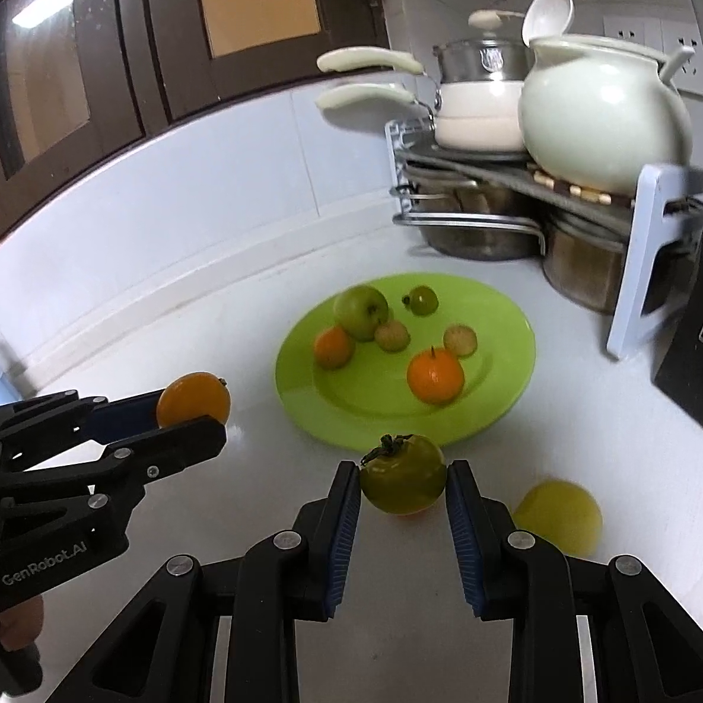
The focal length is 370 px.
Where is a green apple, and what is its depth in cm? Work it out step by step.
Location: (359, 308)
Edge pixels: (344, 328), (380, 292)
Span in the image = sqrt((380 - 344)^2 + (328 - 292)^2) = 51 px
Physical span: about 4.5 cm
Distance from the camera = focal length * physical span / span in the image = 370 * 4.5 / 51 = 32.6 cm
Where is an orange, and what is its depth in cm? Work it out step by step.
Location: (435, 372)
Edge pixels: (423, 351), (448, 402)
Span in the image = sqrt((448 - 423)^2 + (402 - 351)^2) = 57 px
Physical span: about 4.0 cm
Distance from the camera = focal length * physical span / span in the image = 370 * 4.0 / 57 = 26.0 cm
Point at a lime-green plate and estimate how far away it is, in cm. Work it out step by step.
Location: (366, 399)
Edge pixels: (275, 371), (534, 350)
Span in the image = sqrt((534 - 275)^2 + (371 - 350)^2) = 260 px
Physical span: about 21.7 cm
Distance from the camera = focal length * physical span / span in the image = 370 * 21.7 / 260 = 30.9 cm
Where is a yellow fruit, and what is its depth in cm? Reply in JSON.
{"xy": [557, 512], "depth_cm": 15.9}
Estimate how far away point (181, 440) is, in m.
0.122
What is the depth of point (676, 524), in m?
0.174
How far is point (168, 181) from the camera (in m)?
0.370
